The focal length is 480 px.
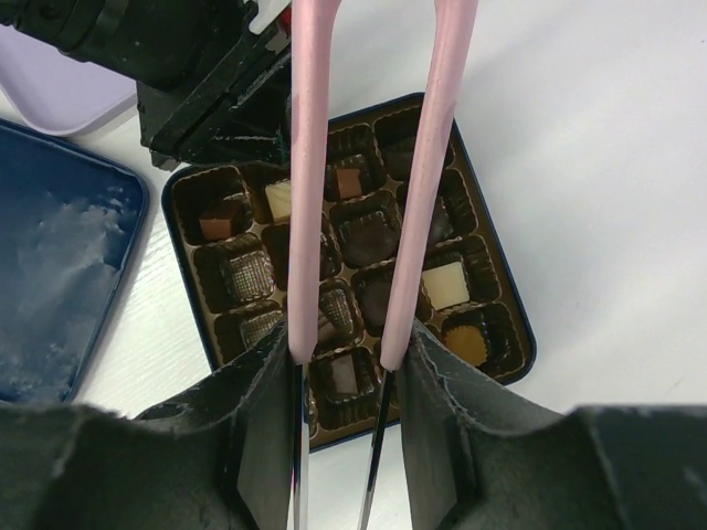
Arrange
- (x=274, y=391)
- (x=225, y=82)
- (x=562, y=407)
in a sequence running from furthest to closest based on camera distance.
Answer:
(x=562, y=407), (x=225, y=82), (x=274, y=391)

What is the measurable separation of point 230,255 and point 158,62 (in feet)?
0.463

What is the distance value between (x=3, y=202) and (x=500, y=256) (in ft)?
1.123

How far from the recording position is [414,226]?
0.104 m

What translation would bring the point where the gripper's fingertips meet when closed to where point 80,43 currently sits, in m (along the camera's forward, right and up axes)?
(0.021, -0.096, 0.097)

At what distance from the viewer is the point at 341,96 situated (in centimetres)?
34.7

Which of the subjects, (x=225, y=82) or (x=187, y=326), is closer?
(x=225, y=82)

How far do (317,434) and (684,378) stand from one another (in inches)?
10.29

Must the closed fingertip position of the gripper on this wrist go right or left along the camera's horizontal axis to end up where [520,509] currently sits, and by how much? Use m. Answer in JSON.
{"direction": "right", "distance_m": 0.019}

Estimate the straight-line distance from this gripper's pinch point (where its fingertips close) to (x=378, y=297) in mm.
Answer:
158

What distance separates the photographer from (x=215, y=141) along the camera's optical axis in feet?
0.805

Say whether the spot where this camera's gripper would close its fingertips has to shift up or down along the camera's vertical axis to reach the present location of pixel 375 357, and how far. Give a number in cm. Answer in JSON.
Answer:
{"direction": "down", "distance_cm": 4.0}

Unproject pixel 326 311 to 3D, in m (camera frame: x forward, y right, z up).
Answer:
(0.304, -0.017, -0.030)

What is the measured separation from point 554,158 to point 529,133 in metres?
0.026

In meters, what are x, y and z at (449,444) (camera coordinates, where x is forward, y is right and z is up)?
(0.066, 0.013, -0.025)

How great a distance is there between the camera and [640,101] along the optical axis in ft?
1.150

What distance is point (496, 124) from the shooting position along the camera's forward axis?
34.7 centimetres

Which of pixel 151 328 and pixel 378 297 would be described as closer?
pixel 378 297

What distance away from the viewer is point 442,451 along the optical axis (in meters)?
0.071

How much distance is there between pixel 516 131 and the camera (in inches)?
13.66

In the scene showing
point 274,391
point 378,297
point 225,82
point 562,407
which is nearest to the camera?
point 274,391

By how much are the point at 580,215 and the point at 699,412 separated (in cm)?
34.2

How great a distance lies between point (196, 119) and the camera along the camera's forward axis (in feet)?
0.663

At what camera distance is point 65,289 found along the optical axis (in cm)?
33.1

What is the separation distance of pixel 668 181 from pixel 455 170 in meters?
0.176

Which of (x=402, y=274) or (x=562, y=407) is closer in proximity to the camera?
(x=402, y=274)

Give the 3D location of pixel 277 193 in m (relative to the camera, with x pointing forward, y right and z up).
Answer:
(0.319, -0.050, 0.048)
